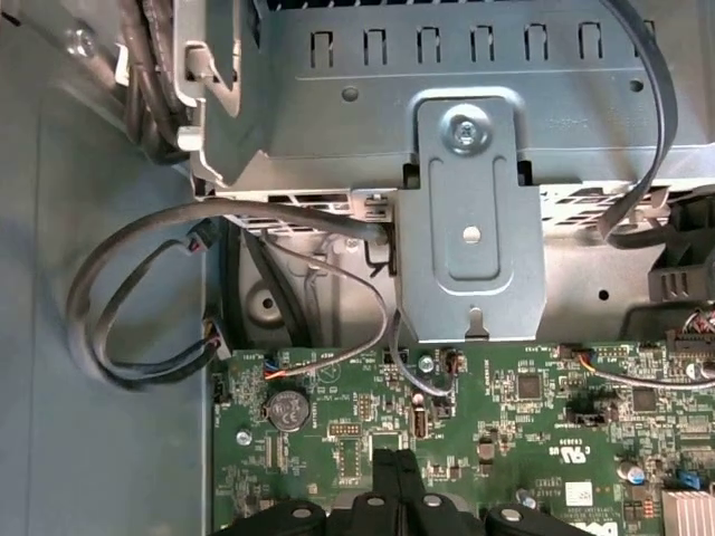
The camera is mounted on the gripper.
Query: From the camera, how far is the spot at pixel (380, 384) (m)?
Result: Approximately 0.227 metres.
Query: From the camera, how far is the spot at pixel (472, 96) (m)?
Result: Approximately 0.155 metres.
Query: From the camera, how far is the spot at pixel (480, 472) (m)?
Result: Approximately 0.222 metres.
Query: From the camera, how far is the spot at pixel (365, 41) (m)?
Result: Approximately 0.157 metres.
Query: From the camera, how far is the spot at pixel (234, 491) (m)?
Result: Approximately 0.225 metres.
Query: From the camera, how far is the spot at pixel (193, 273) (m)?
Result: Approximately 0.214 metres.
